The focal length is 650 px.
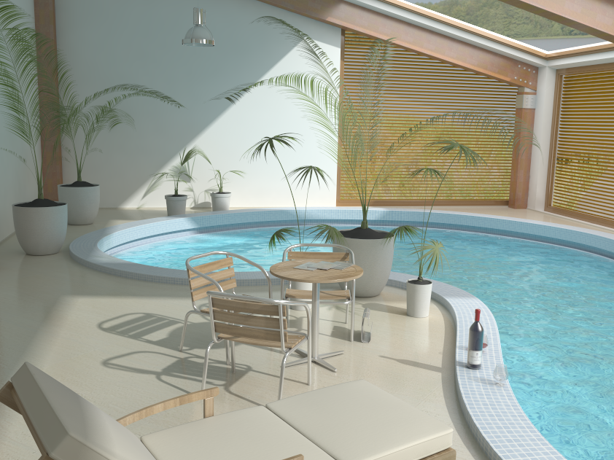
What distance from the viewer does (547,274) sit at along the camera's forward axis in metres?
9.10

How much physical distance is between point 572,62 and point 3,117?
1018 centimetres

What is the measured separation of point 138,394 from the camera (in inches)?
169

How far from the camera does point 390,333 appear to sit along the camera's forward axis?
5623mm

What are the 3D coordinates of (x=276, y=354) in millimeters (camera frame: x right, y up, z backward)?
(-236, -977, -5069)

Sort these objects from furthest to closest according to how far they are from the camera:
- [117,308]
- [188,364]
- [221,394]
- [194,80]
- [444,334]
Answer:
[194,80] → [117,308] → [444,334] → [188,364] → [221,394]

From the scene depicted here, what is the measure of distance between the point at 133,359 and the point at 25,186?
6955mm

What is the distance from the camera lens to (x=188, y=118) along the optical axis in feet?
42.0

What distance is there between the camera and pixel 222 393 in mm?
4344

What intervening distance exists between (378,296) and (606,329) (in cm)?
240

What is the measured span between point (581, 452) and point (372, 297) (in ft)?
9.71

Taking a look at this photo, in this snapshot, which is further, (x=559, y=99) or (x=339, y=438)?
(x=559, y=99)

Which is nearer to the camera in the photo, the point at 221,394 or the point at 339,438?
the point at 339,438

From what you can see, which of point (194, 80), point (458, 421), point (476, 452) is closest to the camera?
point (476, 452)

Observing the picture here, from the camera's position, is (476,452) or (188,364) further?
(188,364)

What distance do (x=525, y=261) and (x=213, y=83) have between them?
6833 millimetres

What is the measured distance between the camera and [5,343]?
522 centimetres

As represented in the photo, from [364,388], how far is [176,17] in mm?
10654

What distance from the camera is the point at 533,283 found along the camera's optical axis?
8.57m

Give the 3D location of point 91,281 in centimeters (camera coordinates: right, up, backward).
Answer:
(-238, -56, -722)

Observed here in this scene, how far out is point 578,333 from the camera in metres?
6.52

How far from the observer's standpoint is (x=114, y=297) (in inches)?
260

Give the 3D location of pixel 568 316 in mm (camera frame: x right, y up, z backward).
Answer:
(2916, -960, -7116)
